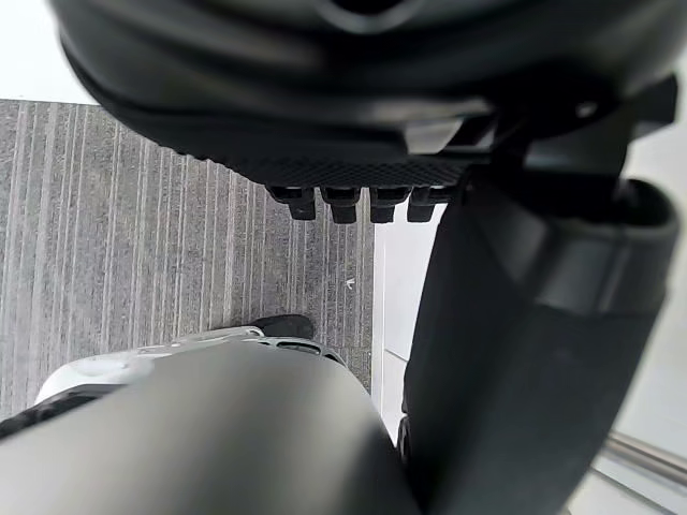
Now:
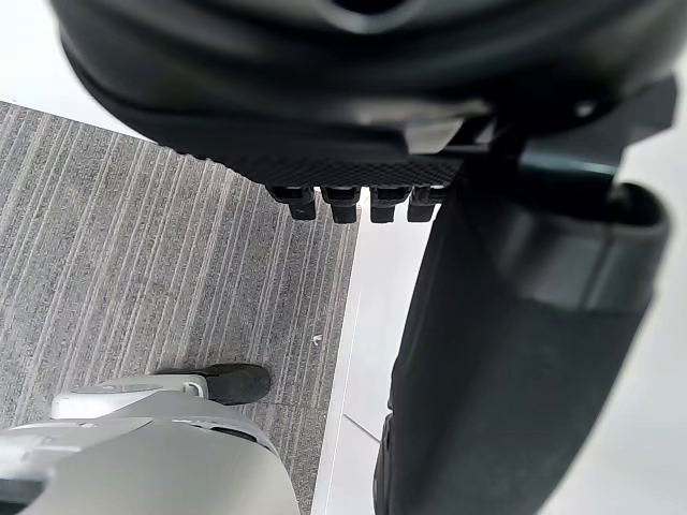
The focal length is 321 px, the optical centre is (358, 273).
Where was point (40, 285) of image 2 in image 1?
[90, 269]
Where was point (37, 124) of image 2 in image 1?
[47, 116]
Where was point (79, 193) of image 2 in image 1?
[102, 176]
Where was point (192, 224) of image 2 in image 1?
[210, 188]
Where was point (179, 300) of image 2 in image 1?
[215, 264]
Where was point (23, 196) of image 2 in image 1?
[54, 189]
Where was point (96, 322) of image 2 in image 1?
[146, 295]
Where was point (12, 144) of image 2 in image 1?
[31, 140]
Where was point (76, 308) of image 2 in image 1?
[127, 284]
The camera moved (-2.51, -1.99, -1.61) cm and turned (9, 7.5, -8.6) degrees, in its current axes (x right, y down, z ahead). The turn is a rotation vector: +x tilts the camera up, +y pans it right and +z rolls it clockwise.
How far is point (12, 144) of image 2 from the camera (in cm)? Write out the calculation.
In image 1: (31, 140)
Lens distortion: too large to triangulate
Depth by eye ≈ 52.1 cm
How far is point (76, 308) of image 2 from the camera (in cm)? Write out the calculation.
In image 1: (127, 284)
Lens distortion: small
Without the rotation = (127, 284) rotated by (-9, -7.5, 8.6) degrees = (51, 296)
Parallax in x = 51 − 76 = -25 px
Pixels from centre = 51 − 358 = -307 px
Depth = (focal length × move right − pixels from centre × move ahead) / parallax = (321 × (-2.51) − (-307) × (-1.61)) / (-25) = (-805.71 − 494.27) / (-25) = -1299.98 / (-25) = 52.0 cm
